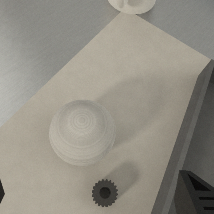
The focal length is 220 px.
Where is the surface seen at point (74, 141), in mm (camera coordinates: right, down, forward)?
(-23, 25, 165)

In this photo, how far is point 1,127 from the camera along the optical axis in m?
0.219

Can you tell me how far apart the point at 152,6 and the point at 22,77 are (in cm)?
19.3

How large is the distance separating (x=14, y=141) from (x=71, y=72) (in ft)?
0.306

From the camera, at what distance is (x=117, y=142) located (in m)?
0.220

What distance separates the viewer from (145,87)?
24.9 cm

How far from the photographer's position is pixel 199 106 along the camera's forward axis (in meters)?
0.206

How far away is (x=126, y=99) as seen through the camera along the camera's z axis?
0.241 meters

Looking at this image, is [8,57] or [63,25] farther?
[63,25]

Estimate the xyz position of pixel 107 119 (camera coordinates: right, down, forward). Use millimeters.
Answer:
(0, 10, 178)

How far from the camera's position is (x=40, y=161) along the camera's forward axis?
20.8cm

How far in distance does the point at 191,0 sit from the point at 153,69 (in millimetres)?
139

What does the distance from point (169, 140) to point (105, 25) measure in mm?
164

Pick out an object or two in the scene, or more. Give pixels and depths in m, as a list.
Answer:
- gear (106, 186): 0.187 m

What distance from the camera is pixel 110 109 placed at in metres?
0.235

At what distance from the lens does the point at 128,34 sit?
279mm

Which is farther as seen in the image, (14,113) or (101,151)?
(14,113)

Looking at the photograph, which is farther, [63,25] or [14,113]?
[63,25]
